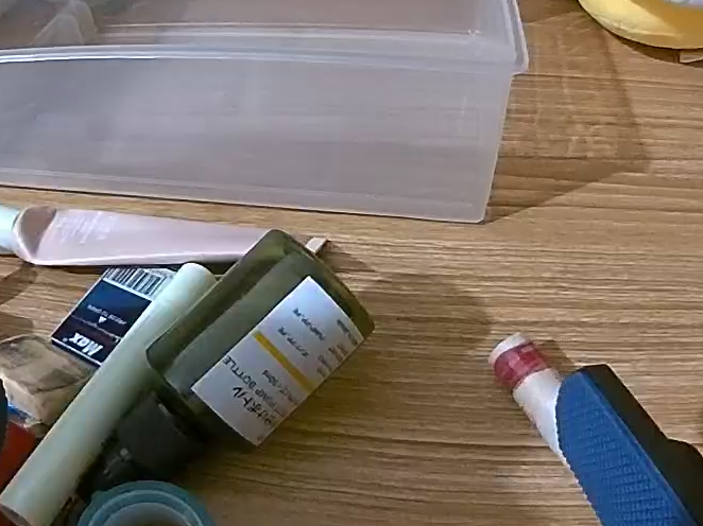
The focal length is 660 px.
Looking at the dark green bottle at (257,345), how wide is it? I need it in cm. 3.9 centimeters
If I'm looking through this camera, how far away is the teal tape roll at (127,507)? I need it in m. 0.157 meters
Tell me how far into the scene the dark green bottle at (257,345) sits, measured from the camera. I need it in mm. 162 millimeters
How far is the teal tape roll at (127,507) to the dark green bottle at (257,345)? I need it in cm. 5.8 centimeters
